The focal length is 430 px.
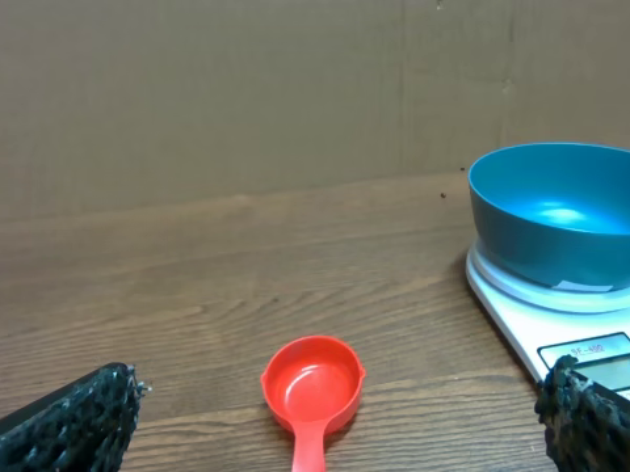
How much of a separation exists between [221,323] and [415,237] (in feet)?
0.731

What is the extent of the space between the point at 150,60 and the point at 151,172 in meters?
0.144

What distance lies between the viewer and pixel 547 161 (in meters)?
0.385

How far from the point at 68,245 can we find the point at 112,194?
101 mm

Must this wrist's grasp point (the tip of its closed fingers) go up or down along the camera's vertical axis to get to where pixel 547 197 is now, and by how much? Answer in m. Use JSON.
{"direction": "up", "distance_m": 0.071}

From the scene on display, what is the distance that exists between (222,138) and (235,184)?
0.067 metres

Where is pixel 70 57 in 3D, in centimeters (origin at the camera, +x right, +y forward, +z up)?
(-28.8, 52.2, 21.2)

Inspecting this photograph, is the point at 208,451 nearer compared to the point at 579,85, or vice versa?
the point at 208,451

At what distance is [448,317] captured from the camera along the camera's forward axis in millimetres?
348

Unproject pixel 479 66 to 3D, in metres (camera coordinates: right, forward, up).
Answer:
(0.219, 0.551, 0.226)

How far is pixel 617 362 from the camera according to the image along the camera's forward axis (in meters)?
0.264

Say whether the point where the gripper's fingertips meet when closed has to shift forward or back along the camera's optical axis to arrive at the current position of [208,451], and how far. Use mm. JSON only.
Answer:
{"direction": "forward", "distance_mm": 176}

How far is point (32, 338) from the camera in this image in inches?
15.25

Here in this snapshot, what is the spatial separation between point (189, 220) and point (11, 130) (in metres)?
0.249

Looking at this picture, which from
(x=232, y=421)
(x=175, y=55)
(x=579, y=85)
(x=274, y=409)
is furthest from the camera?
(x=579, y=85)

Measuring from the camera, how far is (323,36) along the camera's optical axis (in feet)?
1.722

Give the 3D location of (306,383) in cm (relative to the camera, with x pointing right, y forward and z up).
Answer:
(-0.5, 29.4, -10.1)

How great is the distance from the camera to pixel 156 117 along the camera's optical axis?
0.561 meters

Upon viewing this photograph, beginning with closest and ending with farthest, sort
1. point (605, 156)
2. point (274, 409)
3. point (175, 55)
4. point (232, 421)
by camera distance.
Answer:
1. point (274, 409)
2. point (232, 421)
3. point (605, 156)
4. point (175, 55)

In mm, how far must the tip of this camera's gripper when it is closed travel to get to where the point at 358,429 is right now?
198

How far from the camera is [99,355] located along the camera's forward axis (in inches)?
14.11

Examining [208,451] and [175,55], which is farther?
[175,55]

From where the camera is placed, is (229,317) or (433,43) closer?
(229,317)

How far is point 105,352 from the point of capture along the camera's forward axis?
0.361m

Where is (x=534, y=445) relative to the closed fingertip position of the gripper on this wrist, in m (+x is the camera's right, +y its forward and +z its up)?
(0.126, 0.150, -0.092)

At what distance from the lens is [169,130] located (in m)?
0.570

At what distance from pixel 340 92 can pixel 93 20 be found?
0.977 feet
